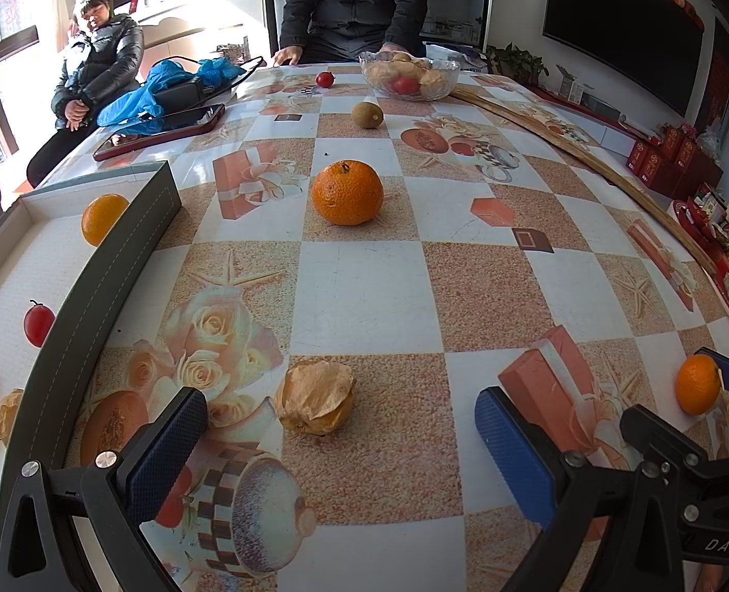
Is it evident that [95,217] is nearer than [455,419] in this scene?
No

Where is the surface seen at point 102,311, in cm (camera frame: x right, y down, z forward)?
(-12.4, 0.7, 11.4)

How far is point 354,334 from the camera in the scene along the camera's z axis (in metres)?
0.131

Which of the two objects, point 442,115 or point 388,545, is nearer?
point 388,545

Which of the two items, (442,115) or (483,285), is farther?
(442,115)

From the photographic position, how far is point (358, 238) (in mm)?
167

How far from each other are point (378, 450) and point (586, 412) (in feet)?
0.314

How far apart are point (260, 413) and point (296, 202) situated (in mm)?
127

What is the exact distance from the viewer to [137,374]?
110 millimetres

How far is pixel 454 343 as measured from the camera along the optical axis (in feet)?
0.429

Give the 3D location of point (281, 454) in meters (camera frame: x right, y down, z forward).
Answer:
(-0.028, 0.055, 0.099)

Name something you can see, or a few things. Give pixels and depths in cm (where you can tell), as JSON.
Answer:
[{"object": "papery husked fruit", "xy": [315, 396], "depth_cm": 9.4}, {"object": "small red tomato", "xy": [326, 80], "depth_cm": 33.8}, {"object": "orange fruit", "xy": [104, 219], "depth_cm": 13.7}, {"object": "glass bowl", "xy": [409, 73]}]

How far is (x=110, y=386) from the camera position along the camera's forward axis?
0.343 feet

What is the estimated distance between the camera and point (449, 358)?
126 millimetres

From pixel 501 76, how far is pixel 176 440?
72.6cm

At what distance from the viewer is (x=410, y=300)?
0.470 feet

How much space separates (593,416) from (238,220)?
8.31 inches

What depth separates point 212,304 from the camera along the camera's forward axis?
0.443 ft
